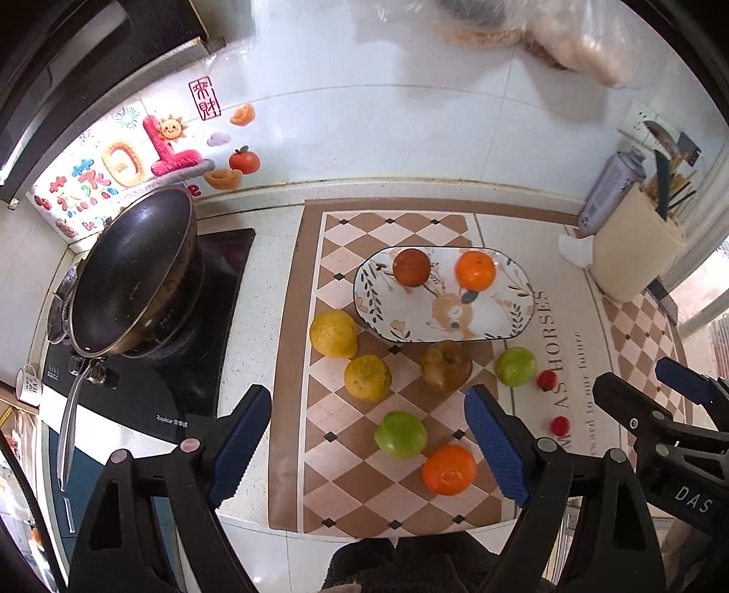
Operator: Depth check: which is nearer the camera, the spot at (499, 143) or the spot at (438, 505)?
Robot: The spot at (438, 505).
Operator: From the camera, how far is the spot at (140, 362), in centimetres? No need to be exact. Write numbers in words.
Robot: Thirty-eight centimetres.
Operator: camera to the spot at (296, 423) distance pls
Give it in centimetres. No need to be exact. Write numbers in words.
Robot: Thirty-four centimetres.
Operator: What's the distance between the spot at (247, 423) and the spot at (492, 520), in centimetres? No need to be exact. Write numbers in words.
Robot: Thirty-seven centimetres.
